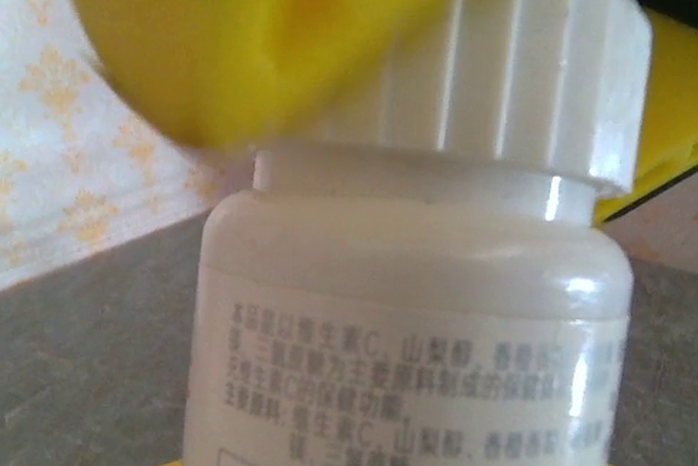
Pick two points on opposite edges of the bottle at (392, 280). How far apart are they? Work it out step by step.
Physical size ≈ 4.5 cm
Endpoints: (202, 264), (629, 301)
Size in the image = √((629 - 202)² + (301 - 264)²) = 429 px
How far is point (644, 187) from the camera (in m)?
0.096
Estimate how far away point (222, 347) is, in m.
0.057
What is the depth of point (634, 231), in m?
0.603
